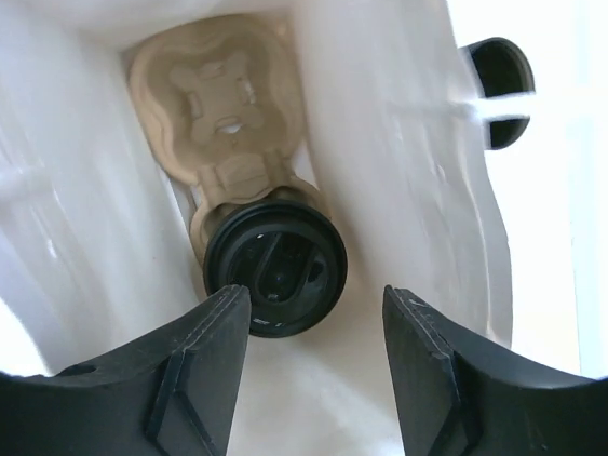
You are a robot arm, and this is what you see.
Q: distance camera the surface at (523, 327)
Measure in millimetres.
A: Estimated at 546 millimeters.
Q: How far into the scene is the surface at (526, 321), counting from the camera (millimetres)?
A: Estimated at 547 millimeters.
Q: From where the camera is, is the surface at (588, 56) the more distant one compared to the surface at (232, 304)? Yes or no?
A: Yes.
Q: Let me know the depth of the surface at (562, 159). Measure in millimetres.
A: Maybe 527 millimeters.
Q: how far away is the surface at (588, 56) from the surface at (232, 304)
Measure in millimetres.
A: Roughly 565 millimeters.
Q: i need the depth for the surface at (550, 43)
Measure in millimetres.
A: The depth is 489 millimeters.
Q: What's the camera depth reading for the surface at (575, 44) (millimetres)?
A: The camera is 499 millimeters from the surface at (575, 44).
